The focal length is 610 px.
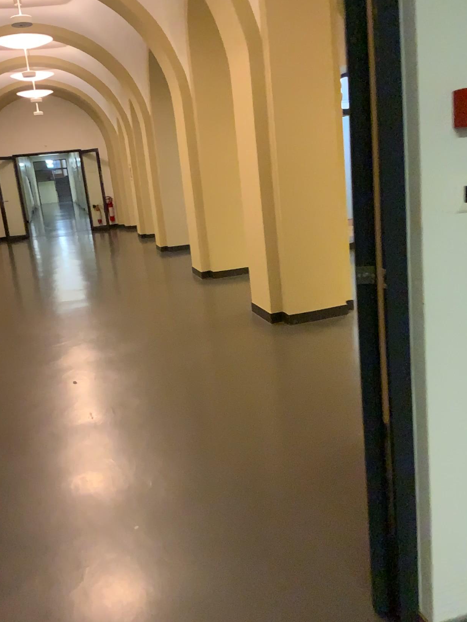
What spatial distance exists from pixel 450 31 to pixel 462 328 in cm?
71

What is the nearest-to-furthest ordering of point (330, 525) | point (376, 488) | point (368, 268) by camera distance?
point (368, 268)
point (376, 488)
point (330, 525)

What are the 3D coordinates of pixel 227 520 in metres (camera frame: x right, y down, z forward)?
(-0.02, 0.86, 2.52)

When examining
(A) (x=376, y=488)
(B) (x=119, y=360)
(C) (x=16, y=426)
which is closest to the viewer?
(A) (x=376, y=488)

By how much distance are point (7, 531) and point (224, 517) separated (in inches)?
36.4

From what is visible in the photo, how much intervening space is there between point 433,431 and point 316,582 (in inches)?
30.2

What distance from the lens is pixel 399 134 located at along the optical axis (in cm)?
149

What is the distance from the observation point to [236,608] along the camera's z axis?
2017 mm

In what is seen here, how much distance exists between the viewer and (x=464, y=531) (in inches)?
67.7

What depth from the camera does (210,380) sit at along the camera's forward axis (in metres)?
4.18

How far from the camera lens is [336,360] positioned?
14.1 feet

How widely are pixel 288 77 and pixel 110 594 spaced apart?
13.3ft

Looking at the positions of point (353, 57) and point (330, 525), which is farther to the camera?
point (330, 525)

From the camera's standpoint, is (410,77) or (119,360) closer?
(410,77)

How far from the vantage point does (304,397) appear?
3703mm

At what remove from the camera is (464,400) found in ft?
5.21

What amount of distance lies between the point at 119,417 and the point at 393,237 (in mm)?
2512

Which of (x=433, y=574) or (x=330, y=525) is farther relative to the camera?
(x=330, y=525)

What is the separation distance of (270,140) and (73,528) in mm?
3443

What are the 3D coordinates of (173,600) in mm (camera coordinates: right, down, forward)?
(-204, 983, 2081)

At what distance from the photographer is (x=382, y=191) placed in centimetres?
157

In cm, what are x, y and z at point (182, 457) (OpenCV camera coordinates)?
(-26, 74, 310)

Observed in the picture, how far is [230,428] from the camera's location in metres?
3.37
